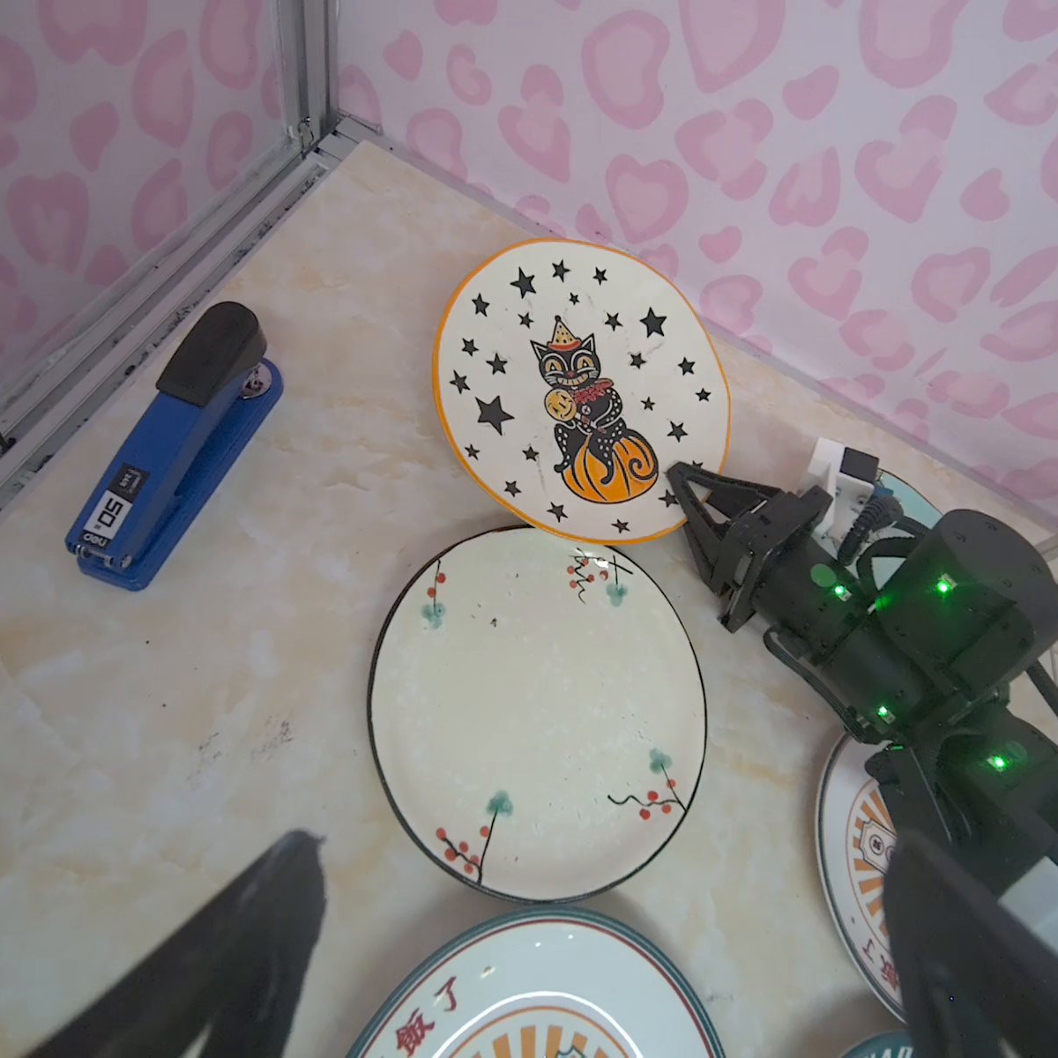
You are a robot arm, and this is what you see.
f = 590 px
Would turning the camera left swing it away from or toward the blue stapler?
Answer: toward
Nudging the blue stapler so it sits nearer the image's vertical centre line means moving it which way, left or right?
Answer: right
